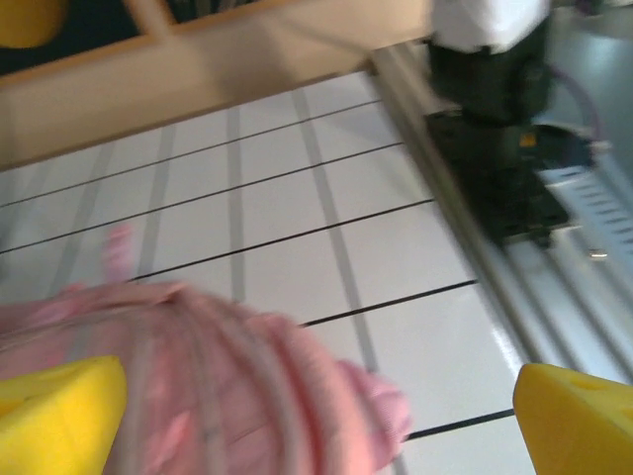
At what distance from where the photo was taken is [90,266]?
42.8cm

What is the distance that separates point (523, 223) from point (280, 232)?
223 mm

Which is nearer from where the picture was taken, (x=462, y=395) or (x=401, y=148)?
(x=462, y=395)

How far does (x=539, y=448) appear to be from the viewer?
0.281 feet

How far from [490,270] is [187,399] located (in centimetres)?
24.5

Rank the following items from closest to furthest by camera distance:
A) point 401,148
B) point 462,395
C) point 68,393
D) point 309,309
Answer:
point 68,393, point 462,395, point 309,309, point 401,148

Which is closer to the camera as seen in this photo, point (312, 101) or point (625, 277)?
point (625, 277)

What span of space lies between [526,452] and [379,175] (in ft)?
0.91

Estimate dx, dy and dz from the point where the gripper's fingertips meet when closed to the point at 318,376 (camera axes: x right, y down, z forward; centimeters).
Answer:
(0.1, 4.9, 14.4)

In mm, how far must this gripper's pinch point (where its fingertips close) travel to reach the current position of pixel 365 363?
208

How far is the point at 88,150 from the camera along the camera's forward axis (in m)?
0.60

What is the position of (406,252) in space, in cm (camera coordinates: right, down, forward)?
(8.2, 1.2, 34.9)

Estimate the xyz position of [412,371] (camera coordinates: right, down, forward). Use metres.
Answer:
(0.071, 0.095, 0.280)

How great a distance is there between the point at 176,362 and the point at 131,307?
0.258 feet

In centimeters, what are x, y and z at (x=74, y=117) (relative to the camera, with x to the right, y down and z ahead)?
(-38.7, -19.7, 62.5)

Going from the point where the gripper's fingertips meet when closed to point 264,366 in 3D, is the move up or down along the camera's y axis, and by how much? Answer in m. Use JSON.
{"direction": "down", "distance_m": 0.044}

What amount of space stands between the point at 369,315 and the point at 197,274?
176 mm

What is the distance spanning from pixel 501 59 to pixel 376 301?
0.20 meters

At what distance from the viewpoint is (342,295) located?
33.4 centimetres

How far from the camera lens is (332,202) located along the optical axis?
1.347 feet

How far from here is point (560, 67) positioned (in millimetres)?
484

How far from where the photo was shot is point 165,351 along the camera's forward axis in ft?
0.82

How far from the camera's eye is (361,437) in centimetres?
22.5

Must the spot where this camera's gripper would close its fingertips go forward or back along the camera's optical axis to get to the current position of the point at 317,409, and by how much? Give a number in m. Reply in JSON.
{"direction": "forward", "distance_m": 0.130}

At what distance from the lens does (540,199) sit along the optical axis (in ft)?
1.12

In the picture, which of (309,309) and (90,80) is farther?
(90,80)

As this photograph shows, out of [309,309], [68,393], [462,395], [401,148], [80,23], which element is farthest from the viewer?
[80,23]
